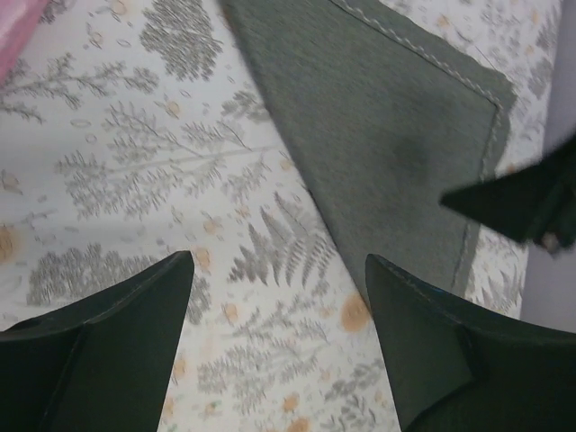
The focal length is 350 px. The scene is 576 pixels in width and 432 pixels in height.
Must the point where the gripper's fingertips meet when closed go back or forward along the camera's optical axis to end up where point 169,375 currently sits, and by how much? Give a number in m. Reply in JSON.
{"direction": "back", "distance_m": 0.026}

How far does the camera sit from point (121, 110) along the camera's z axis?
0.814 ft

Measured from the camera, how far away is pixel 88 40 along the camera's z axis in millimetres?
232

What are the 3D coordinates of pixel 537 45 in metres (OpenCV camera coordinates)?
(0.366, -0.248, 0.497)

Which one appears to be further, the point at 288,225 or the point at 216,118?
the point at 288,225

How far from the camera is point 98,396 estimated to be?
7.5 centimetres

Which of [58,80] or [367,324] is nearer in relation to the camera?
[58,80]

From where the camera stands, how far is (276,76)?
299mm

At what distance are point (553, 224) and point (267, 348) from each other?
0.854 feet

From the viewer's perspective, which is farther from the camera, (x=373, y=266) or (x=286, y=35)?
(x=286, y=35)

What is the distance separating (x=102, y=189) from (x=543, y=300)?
2.264 ft

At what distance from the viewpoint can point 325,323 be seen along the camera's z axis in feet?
1.226

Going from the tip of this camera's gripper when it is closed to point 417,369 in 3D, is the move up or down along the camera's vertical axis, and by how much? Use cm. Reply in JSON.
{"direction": "down", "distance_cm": 2.2}

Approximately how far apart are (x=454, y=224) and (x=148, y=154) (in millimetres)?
383

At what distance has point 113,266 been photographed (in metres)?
0.261

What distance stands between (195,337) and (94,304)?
22.9 cm

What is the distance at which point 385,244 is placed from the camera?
39.8 cm

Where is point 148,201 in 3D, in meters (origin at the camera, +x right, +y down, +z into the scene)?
(-0.100, -0.014, 0.266)

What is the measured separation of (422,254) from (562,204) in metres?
0.189

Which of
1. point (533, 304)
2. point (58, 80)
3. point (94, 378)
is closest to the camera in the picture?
point (94, 378)

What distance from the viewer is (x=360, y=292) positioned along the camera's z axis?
388 mm

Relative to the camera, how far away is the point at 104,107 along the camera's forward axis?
24.3 centimetres

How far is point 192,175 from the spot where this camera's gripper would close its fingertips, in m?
0.157

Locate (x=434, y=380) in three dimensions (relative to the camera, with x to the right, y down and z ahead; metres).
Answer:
(0.036, 0.038, 0.083)

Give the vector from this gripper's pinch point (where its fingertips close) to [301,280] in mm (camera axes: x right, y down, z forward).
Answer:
(22, 42, 200)

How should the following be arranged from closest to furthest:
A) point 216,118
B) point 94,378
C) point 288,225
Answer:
point 94,378
point 216,118
point 288,225

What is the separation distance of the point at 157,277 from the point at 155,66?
20.0 centimetres
